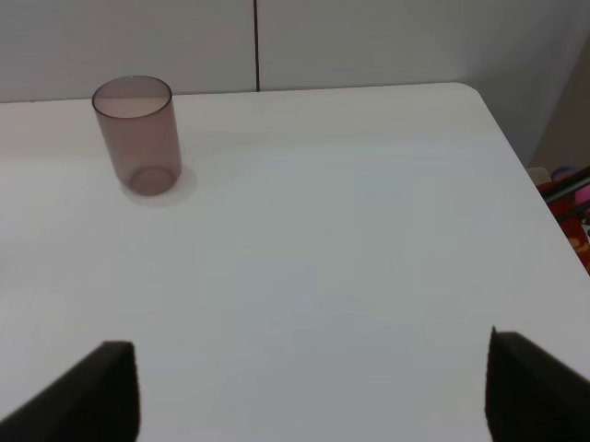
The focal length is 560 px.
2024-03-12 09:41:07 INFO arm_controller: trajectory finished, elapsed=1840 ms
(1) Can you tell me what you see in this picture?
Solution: I see a white tabletop with a see-through brownish-pink cup near its far left, grey panels behind it, some partly visible red and dark items beyond the right edge, and blurry dark shapes in the bottom corners that are probably my gripper.
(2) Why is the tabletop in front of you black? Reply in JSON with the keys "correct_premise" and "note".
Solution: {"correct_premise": false, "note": "The tabletop is white, not black."}
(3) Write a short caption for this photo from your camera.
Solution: A translucent mauve cup stands near the back of an otherwise mostly empty white table.
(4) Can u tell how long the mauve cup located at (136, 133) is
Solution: Probably 11.5 centimeters.
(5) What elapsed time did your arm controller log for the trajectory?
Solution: 1840 ms
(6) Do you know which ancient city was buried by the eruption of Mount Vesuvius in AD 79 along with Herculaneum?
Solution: Pompeii was buried along with Herculaneum in that eruption.
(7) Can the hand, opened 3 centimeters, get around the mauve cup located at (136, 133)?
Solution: no
